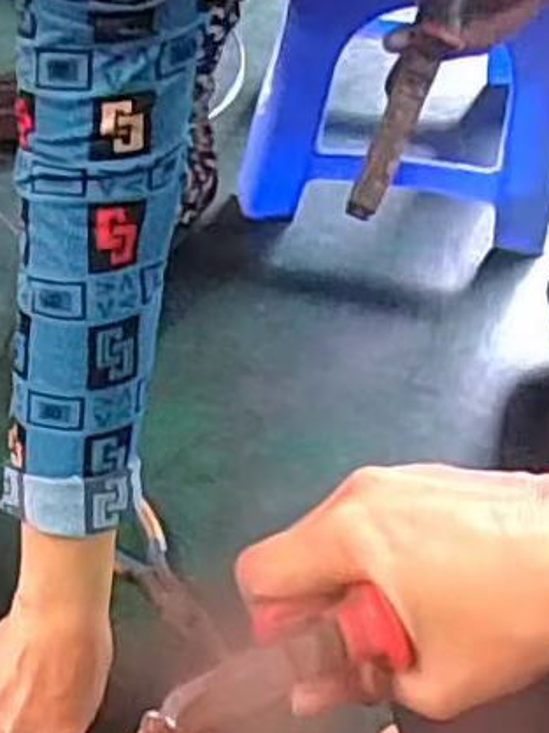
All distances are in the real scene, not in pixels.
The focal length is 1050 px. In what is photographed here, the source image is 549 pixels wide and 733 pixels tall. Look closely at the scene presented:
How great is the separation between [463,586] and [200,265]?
64.9 cm

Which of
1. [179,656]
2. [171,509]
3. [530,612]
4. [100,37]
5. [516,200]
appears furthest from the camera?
[516,200]

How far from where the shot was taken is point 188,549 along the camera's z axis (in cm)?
72.1

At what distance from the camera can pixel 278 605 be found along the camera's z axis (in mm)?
339

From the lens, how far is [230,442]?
0.79m

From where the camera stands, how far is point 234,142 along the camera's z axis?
106.7 centimetres

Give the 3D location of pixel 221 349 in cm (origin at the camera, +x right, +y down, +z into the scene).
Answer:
(-4.3, -1.4, 85.1)

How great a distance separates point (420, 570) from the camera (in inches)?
12.21

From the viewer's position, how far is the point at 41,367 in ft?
1.74

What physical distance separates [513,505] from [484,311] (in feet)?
2.00

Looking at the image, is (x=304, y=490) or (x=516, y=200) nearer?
(x=304, y=490)

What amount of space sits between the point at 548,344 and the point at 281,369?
0.701ft

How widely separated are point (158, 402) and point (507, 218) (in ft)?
1.14

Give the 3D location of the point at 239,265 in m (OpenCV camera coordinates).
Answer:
(-0.031, -0.090, 0.932)

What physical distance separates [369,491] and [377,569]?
0.03 m

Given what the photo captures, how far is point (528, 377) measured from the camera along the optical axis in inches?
33.38

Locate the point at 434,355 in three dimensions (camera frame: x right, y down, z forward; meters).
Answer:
(0.125, -0.010, 0.856)

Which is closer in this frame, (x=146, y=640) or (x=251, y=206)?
(x=146, y=640)

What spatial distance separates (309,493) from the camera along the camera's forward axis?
2.522 ft

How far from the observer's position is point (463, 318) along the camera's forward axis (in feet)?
2.97

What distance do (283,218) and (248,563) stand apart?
0.64 m

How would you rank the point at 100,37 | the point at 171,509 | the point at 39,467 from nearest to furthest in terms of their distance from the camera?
1. the point at 100,37
2. the point at 39,467
3. the point at 171,509

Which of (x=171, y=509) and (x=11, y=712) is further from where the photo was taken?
(x=171, y=509)
